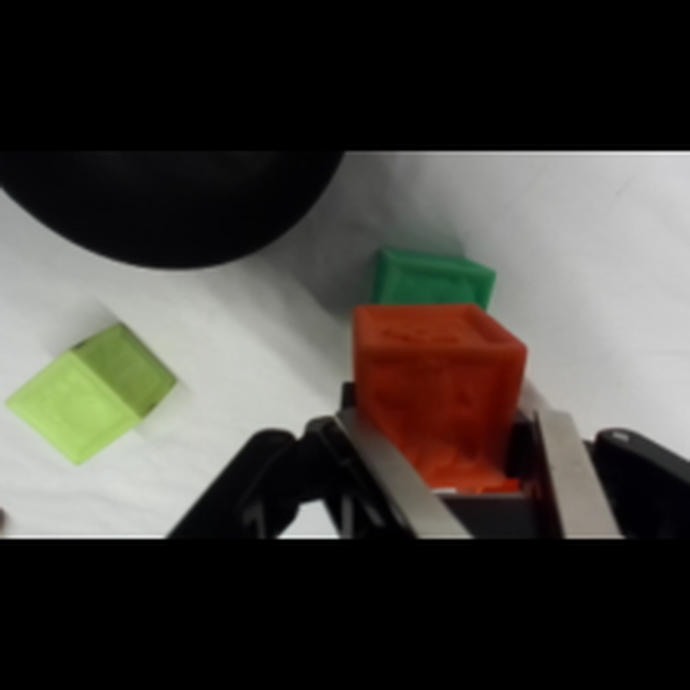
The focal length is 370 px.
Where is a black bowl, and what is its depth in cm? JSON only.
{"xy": [170, 201], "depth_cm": 21.4}
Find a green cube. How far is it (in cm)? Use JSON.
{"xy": [432, 281], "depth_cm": 18.6}
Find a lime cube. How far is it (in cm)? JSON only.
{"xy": [93, 395], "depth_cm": 21.0}
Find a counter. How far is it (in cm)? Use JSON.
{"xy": [586, 232], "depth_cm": 23.1}
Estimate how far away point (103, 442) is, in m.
0.220
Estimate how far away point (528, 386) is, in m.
0.262
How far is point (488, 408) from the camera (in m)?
0.119
